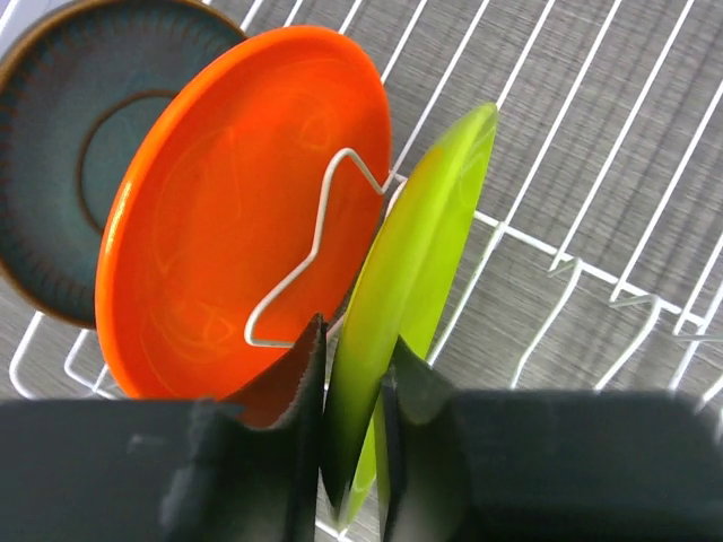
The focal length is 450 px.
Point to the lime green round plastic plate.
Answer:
[427, 254]

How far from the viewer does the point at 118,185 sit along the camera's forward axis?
0.157m

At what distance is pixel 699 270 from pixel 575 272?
2.48 inches

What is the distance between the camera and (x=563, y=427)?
0.112 ft

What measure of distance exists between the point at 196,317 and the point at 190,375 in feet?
0.070

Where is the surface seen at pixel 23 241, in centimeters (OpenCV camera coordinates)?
(-11.0, -1.1, 14.2)

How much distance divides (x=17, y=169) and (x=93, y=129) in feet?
0.084

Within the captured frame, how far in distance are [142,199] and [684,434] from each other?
119 millimetres

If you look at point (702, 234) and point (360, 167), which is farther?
point (702, 234)

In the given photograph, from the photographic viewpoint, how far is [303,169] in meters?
0.168

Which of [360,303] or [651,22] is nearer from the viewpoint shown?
[360,303]

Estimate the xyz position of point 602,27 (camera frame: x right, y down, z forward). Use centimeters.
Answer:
(12.8, -13.1, 23.4)

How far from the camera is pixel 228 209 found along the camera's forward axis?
5.82 inches

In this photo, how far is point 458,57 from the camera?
0.796 ft

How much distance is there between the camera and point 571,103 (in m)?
0.234

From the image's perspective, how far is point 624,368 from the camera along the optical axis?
0.223 m

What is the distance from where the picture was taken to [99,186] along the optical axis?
0.503 feet

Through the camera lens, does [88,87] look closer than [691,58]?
Yes
